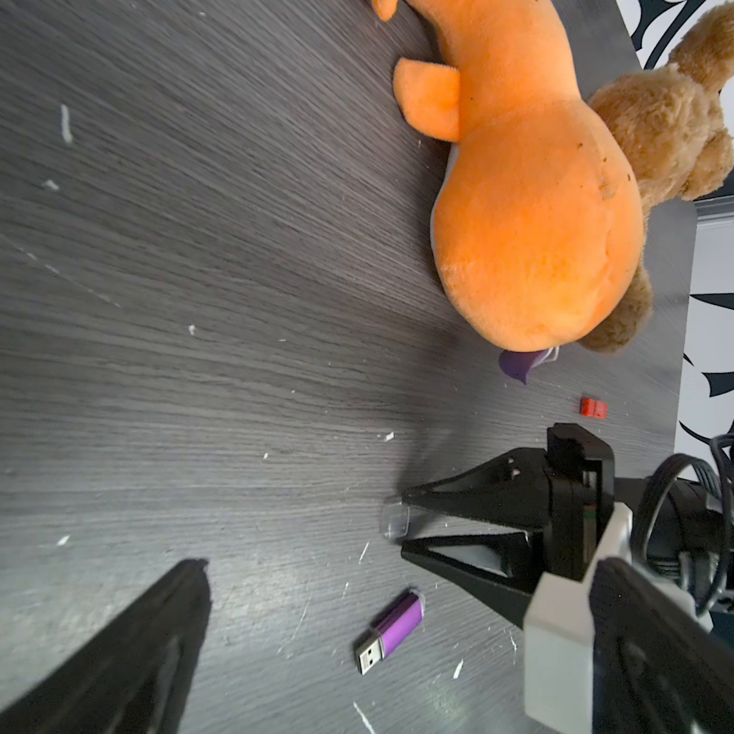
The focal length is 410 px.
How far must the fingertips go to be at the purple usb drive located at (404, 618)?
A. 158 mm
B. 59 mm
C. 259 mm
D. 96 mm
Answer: A
